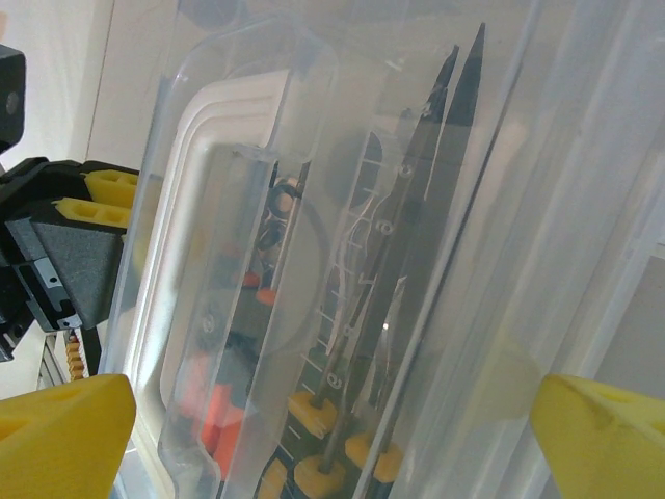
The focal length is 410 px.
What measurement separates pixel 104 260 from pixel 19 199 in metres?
0.05

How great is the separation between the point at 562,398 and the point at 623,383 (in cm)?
8.5

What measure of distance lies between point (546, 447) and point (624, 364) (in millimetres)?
79

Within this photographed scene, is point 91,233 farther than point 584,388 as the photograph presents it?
Yes

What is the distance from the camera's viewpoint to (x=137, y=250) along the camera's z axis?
0.18 meters

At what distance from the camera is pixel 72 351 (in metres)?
0.53

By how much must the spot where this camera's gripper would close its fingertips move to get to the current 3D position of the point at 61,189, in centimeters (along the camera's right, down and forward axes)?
(-14.1, -6.5, 11.7)

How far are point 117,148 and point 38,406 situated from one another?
0.54 meters

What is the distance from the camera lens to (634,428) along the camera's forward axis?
0.07 m

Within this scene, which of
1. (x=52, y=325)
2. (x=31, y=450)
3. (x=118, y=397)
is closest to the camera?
(x=31, y=450)

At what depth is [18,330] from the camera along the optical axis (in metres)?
0.19

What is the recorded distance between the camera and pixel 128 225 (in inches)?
7.25

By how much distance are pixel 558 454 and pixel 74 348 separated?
0.60 m

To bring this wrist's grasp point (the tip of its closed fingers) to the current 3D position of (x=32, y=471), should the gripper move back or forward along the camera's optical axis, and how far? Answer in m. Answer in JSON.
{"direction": "back", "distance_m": 0.029}

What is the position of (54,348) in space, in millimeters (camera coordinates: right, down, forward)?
(-463, 167, 678)

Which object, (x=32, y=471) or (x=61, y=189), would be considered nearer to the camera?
(x=32, y=471)

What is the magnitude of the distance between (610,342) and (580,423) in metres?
0.08

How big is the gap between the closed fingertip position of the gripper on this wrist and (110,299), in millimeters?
141

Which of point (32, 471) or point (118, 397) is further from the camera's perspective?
point (118, 397)

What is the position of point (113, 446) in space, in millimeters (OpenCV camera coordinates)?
(-47, 42, 87)

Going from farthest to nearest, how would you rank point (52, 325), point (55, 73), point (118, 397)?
point (55, 73) > point (52, 325) > point (118, 397)

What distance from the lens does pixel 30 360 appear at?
0.71 meters

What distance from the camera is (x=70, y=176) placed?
209 mm

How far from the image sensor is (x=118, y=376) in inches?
3.51

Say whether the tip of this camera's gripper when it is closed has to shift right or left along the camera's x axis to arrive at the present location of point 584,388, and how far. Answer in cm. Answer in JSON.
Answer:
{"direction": "right", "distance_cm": 5.0}

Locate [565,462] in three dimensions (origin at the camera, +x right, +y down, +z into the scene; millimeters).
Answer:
(49, 45, 85)

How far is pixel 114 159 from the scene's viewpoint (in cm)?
54.5
